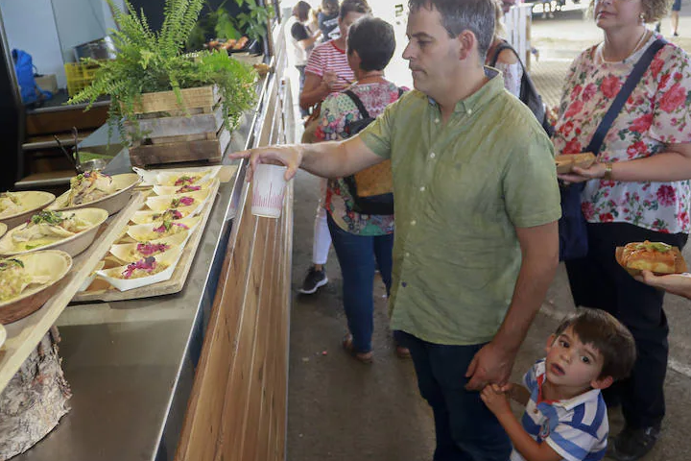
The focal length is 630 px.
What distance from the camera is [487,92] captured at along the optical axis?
2092 millimetres

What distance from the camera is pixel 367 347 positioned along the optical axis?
4.07m

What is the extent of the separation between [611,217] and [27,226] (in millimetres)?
2419

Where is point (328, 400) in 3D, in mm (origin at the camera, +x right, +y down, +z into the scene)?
(-117, 984, 3757)

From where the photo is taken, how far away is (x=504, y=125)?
2030mm

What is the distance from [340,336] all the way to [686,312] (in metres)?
2.18

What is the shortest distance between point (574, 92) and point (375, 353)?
78.7 inches

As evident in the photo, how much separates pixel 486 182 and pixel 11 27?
599cm

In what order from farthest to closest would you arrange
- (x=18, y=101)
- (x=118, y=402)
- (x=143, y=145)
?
(x=18, y=101), (x=143, y=145), (x=118, y=402)

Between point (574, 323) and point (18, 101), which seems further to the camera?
point (18, 101)

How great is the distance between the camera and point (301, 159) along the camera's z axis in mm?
2535

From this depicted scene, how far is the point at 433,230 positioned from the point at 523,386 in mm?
695

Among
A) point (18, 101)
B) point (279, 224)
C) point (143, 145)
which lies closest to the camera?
point (143, 145)

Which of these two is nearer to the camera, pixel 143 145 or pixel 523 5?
pixel 143 145

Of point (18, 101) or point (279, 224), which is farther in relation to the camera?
point (18, 101)

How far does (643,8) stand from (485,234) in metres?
1.36

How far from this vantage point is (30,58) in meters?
5.76

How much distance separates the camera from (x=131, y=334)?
1453mm

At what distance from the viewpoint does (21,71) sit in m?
5.58

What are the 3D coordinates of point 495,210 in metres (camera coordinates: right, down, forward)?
(0.47, -0.07, 2.13)

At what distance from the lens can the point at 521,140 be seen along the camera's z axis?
200cm

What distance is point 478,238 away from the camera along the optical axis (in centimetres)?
219

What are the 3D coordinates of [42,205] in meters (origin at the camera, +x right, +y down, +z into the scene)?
(-0.84, -0.07, 1.66)
